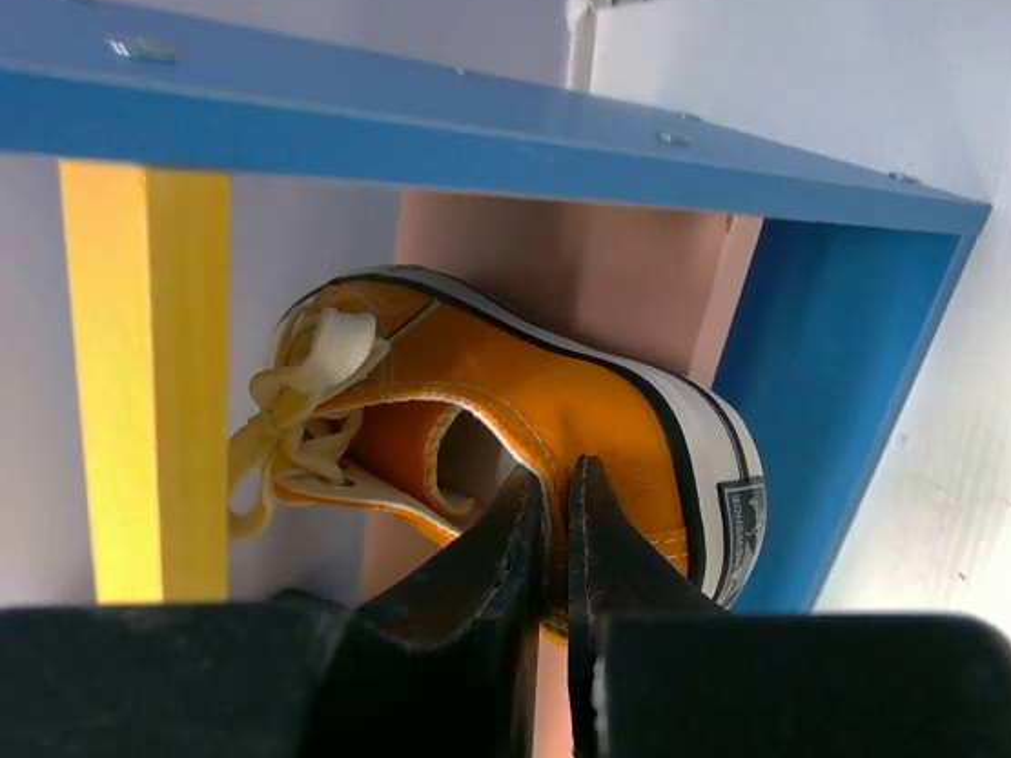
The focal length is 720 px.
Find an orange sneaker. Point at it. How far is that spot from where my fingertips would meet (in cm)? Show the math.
Where the fingertips would meet: pixel (561, 479), depth ~ 14.9 cm
Orange sneaker: pixel (407, 390), depth ~ 15.7 cm
Ahead = object depth - fingertip depth = 15.7 - 14.9 = 0.8 cm
Right of the fingertips ~ -3.4 cm
Down from the fingertips ~ -1.8 cm
Total distance = sqrt(ahead**2 + right**2 + down**2) = sqrt(0.8**2 + (-3.4)**2 + (-1.8)**2) = 3.9 cm
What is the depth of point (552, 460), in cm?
14.2
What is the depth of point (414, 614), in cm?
7.5
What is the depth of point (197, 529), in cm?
13.5
